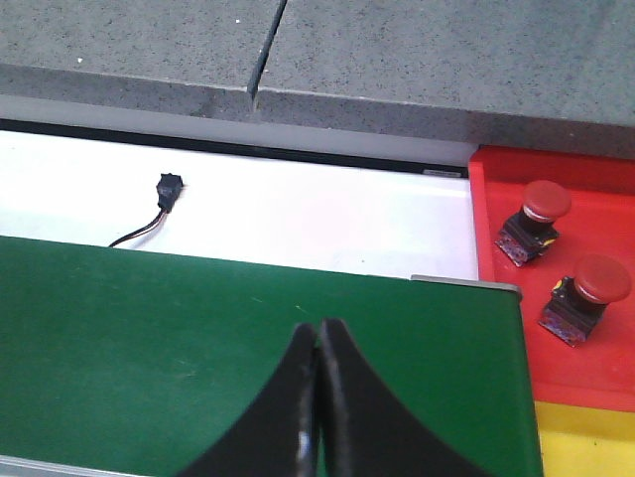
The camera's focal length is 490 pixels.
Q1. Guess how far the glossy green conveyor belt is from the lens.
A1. 12.5 inches

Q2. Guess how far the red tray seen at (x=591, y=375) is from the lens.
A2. 15.0 inches

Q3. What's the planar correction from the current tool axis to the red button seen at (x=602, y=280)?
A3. right 7.8 inches, down 3.4 inches

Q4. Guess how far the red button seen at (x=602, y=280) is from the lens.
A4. 13.6 inches

